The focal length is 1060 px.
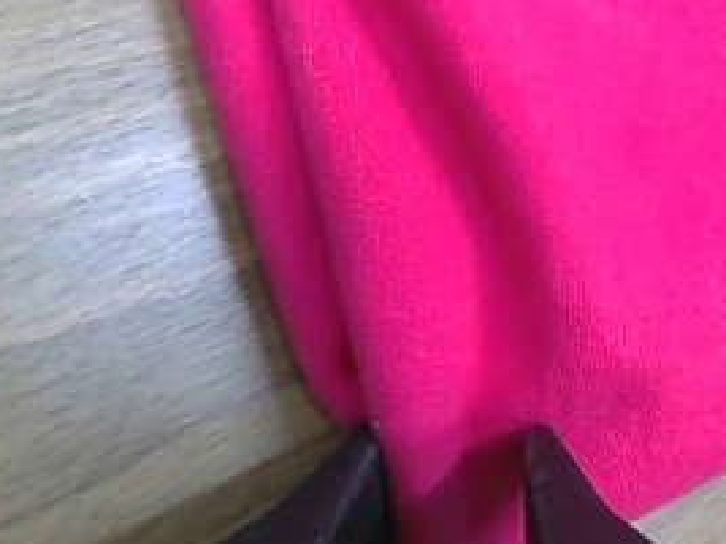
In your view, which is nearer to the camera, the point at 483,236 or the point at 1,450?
the point at 1,450

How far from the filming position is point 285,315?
0.148m

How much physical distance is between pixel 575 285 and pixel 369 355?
3.2 cm

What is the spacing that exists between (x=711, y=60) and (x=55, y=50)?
10.6 cm

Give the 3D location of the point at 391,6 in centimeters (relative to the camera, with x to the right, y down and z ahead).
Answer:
(0.4, -3.7, 14.8)

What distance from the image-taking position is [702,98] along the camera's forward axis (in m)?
0.176

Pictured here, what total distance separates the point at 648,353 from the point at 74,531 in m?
0.084

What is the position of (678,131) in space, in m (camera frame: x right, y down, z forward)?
(0.052, -0.023, 0.172)

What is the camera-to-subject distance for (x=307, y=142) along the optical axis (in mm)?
145

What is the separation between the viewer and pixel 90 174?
0.462 ft

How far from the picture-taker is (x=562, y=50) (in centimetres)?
16.0

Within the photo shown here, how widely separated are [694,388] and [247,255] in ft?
0.235

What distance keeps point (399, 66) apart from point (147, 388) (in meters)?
0.055

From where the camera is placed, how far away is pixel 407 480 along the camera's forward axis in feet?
0.473

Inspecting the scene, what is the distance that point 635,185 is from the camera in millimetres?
164

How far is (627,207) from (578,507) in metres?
0.068

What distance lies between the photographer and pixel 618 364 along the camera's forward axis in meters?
0.154

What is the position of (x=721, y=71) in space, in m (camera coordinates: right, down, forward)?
(0.062, -0.035, 0.180)

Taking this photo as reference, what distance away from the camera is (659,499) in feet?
0.546
